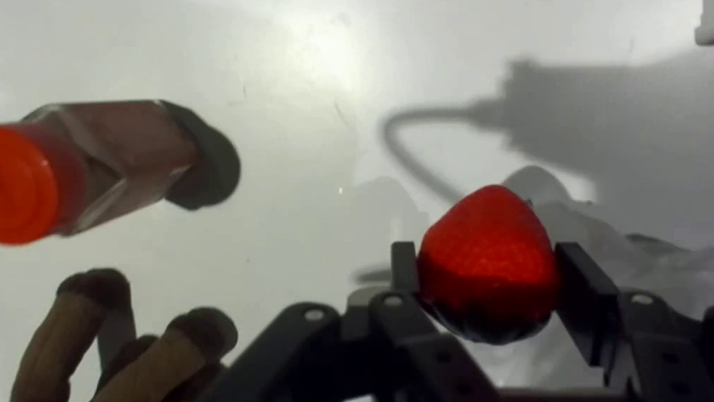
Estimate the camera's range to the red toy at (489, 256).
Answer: Depth: 14.7 centimetres.
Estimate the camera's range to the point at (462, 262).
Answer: Depth: 14.9 centimetres.
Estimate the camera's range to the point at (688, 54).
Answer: Depth: 23.5 centimetres.
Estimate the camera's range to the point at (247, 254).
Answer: Depth: 29.7 centimetres.
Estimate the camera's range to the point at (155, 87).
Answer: Depth: 28.3 centimetres.
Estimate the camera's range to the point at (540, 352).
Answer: Depth: 27.1 centimetres.
